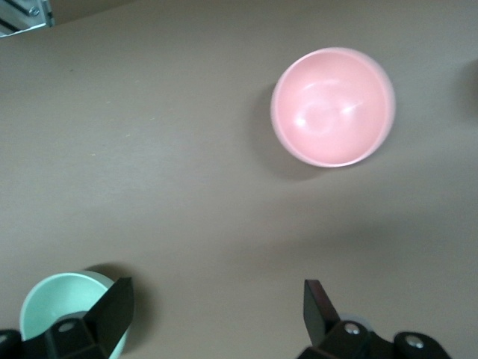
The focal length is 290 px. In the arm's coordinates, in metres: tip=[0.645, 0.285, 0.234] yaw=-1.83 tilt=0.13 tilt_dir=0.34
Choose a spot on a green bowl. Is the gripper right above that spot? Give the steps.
Green bowl: pixel (63, 295)
Going straight down, the gripper lands at: (244, 223)
Gap right in the picture ≈ -0.251 m
Gap up in the picture ≈ -0.096 m
Picture right, in the arm's axes = (cos(yaw), sin(yaw)) = (cos(-1.83), sin(-1.83)) = (-0.256, -0.967)
Picture up, in the arm's axes = (-sin(yaw), cos(yaw)) = (0.967, -0.256)
Move = gap right × picture right + gap up × picture up = -0.251 × (-0.256, -0.967) + (-0.096) × (0.967, -0.256) = (-0.029, 0.267) m
Goal = tip + move = (0.645, 0.285) + (-0.029, 0.267) = (0.616, 0.552) m
Length of the move = √((-0.029)² + 0.267²) = 0.269 m
Lined up (within 0.02 m)? 0.269 ≥ 0.02, so no
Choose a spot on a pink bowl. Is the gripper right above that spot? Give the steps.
Pink bowl: pixel (332, 106)
Going straight down, the gripper lands at: (244, 223)
Gap right in the picture ≈ 0.118 m
Gap up in the picture ≈ 0.152 m
Picture right, in the arm's axes = (cos(yaw), sin(yaw)) = (cos(-1.83), sin(-1.83)) = (-0.256, -0.967)
Picture up, in the arm's axes = (-sin(yaw), cos(yaw)) = (0.967, -0.256)
Move = gap right × picture right + gap up × picture up = 0.118 × (-0.256, -0.967) + 0.152 × (0.967, -0.256) = (0.117, -0.153) m
Goal = tip + move = (0.645, 0.285) + (0.117, -0.153) = (0.762, 0.132) m
Length of the move = √(0.117² + (-0.153)²) = 0.193 m
Lined up (within 0.02 m)? 0.193 ≥ 0.02, so no
